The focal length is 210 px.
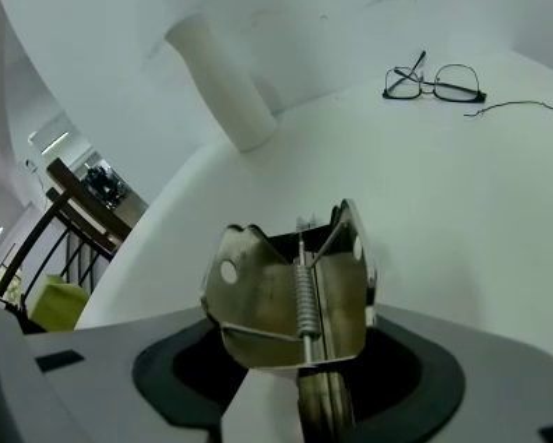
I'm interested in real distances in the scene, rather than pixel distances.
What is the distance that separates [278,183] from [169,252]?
0.604 feet

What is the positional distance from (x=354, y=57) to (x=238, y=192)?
1.030 ft

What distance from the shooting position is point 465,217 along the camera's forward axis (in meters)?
0.113

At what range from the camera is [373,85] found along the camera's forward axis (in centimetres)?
29.7

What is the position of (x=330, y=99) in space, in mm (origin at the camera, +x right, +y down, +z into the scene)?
(96, -222, 338)

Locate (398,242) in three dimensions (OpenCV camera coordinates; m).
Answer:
(0.086, 0.016, 0.134)

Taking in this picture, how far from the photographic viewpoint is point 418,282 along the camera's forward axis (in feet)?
0.368

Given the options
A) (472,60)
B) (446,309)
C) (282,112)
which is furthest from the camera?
(282,112)

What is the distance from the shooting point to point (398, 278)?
0.397ft

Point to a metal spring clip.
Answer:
(293, 295)

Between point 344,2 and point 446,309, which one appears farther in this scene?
point 344,2

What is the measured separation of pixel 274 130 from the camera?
0.355 metres

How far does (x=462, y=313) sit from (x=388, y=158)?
15.2 cm

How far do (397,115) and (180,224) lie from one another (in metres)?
0.349

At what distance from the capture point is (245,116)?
32.5 cm

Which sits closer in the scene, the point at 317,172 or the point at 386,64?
the point at 317,172

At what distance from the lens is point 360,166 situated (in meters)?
0.199

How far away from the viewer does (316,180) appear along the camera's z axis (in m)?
0.221

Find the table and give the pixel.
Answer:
(521,206)
